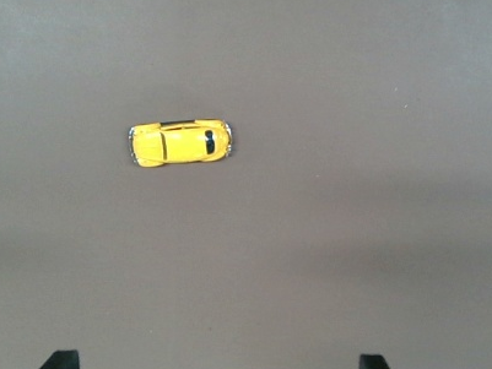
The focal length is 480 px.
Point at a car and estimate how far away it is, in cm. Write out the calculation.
Location: (179, 144)
Opposite edges: (130, 147), (232, 137)
Apparent size = sqrt((232 - 130)^2 + (147 - 137)^2) = 102 px
Real size: about 11.2 cm
Distance = focal length * real size / apparent size = 480 * 11.2 / 102 = 52.7 cm
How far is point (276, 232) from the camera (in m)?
0.57
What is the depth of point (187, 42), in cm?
51.6
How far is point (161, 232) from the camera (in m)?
0.56
